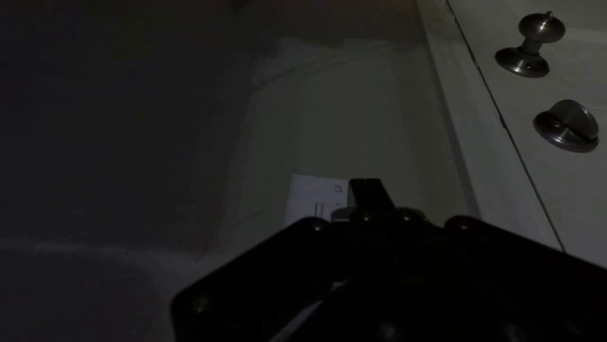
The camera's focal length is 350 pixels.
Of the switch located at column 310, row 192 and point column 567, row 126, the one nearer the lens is the switch located at column 310, row 192.
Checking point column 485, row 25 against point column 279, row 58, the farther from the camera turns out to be point column 485, row 25.
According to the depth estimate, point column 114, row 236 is 24.2 centimetres from the camera.
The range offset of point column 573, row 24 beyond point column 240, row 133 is 26.6 centimetres.
